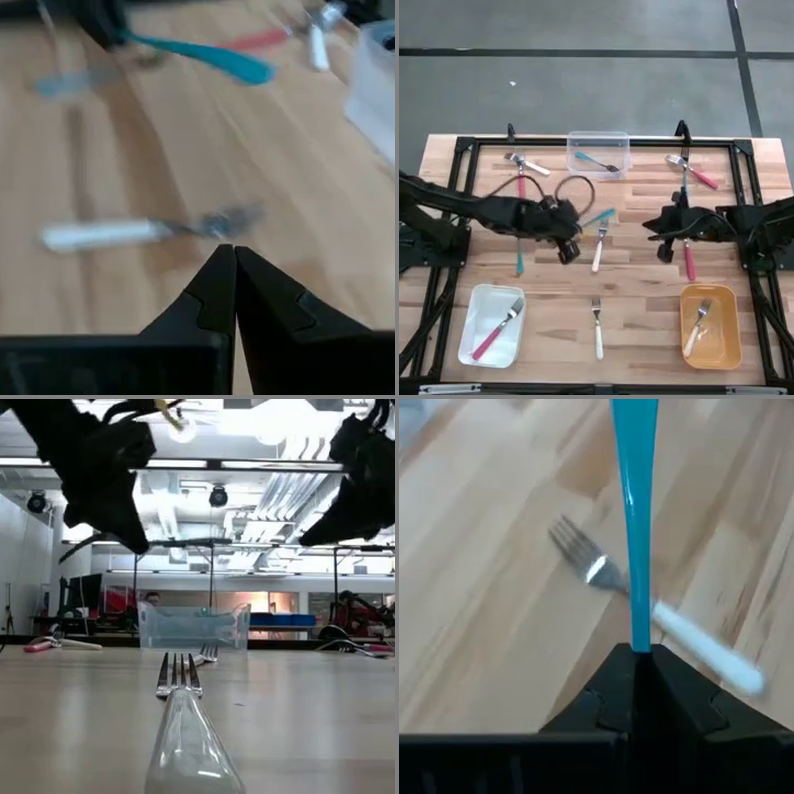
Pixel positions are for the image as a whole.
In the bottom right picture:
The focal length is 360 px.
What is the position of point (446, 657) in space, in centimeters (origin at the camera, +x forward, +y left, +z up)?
(22.4, 9.3, -3.8)

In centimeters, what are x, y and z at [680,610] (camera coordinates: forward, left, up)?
(24.0, -5.7, -0.9)

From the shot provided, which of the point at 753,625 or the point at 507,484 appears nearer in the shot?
the point at 753,625

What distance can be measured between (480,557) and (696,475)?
0.175 metres

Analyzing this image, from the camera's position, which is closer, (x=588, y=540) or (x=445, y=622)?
(x=445, y=622)

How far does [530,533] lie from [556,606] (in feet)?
0.190

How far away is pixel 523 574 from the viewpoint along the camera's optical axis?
0.244m

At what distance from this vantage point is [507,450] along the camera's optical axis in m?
0.276

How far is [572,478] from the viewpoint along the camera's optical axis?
0.889ft

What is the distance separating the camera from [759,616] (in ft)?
0.793

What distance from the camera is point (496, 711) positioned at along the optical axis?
0.215m

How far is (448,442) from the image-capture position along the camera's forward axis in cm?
27.7

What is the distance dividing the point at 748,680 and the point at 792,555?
10.5cm

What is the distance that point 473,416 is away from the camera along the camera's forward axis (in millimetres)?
286

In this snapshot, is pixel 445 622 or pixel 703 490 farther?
pixel 703 490

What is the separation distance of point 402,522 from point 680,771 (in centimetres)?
25.3

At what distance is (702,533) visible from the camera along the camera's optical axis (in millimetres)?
261

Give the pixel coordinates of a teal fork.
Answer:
[634, 530]
